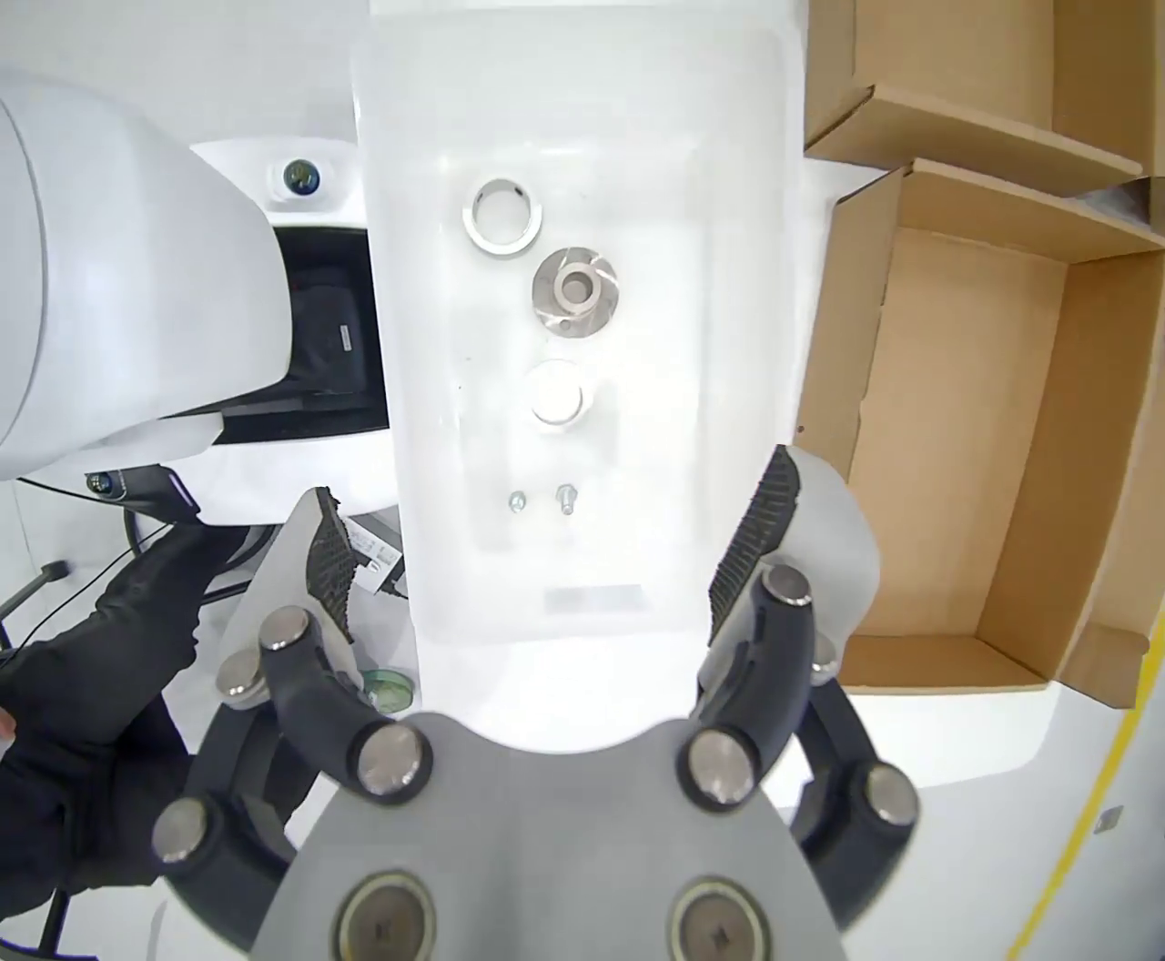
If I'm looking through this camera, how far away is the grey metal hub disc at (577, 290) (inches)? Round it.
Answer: The camera is 10 inches from the grey metal hub disc at (577, 290).
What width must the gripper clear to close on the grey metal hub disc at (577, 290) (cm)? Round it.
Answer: Around 6 centimeters across.
